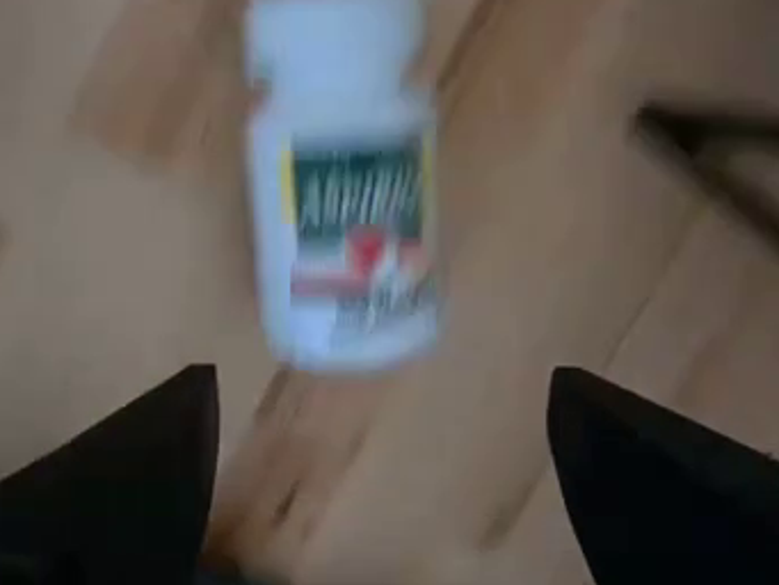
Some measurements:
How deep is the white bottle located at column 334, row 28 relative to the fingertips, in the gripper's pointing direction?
roughly 10.2 cm
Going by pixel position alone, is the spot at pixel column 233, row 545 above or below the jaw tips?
below
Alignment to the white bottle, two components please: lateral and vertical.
left 1.0 cm and up 5.0 cm
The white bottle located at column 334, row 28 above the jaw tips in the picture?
yes
